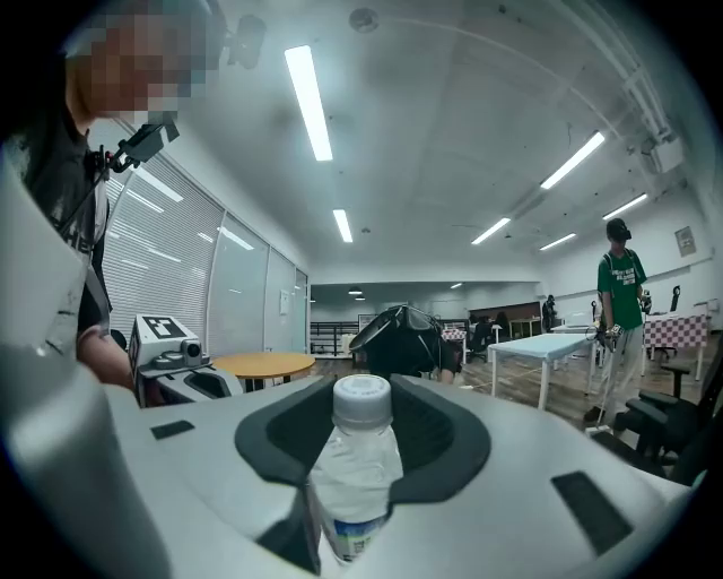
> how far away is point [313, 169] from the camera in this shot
8.3 feet.
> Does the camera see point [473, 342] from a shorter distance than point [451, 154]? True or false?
False.
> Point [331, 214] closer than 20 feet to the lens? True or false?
True.
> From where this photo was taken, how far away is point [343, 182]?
9.7 feet.
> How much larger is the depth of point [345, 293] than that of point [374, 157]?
10.2 feet.
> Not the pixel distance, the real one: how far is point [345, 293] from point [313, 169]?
12.2 feet.
